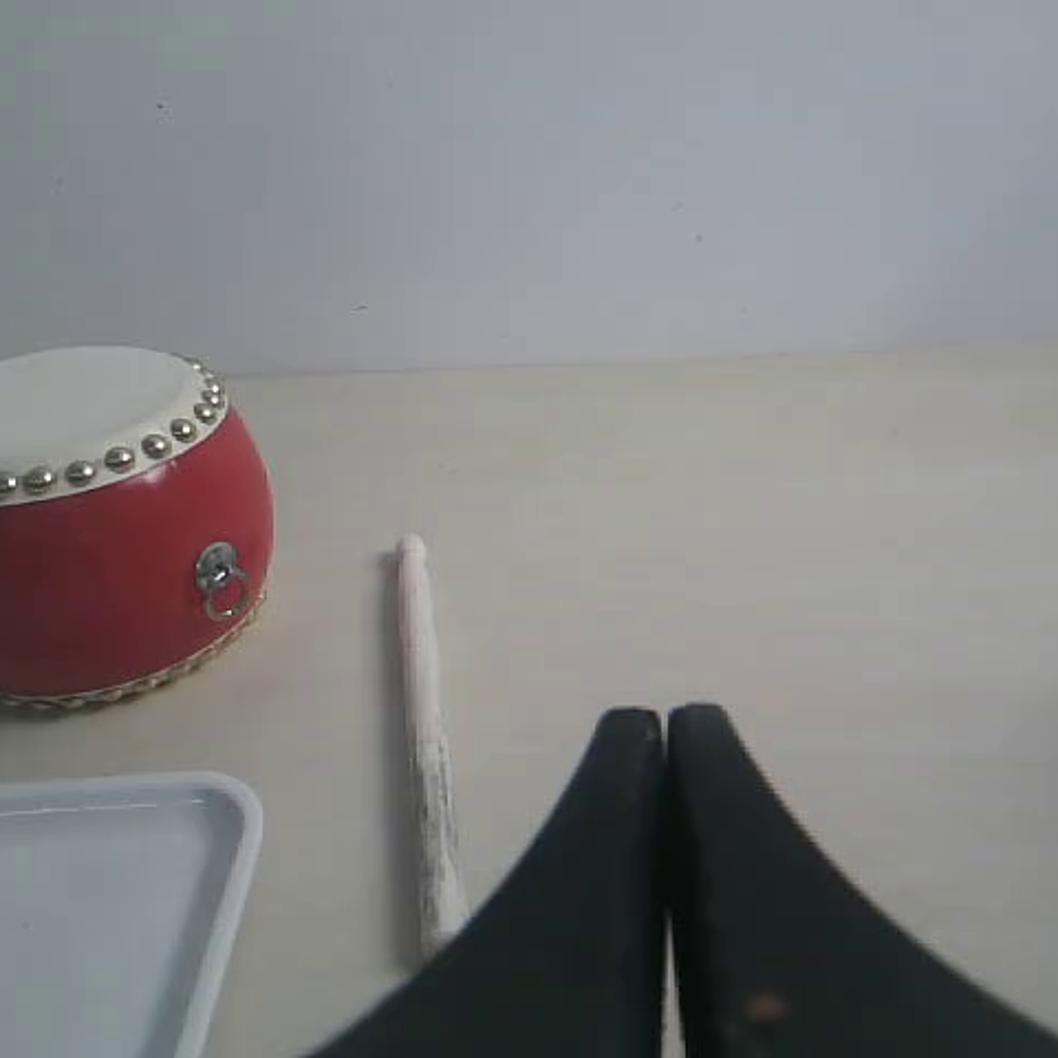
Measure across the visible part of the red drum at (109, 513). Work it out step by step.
True span ~ 13.9 cm
Opposite edges: (109, 347), (109, 702)
Span in the image = 702 - 347 = 355 px
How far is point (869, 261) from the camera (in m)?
0.65
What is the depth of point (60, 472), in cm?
36.9
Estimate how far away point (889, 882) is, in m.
0.34
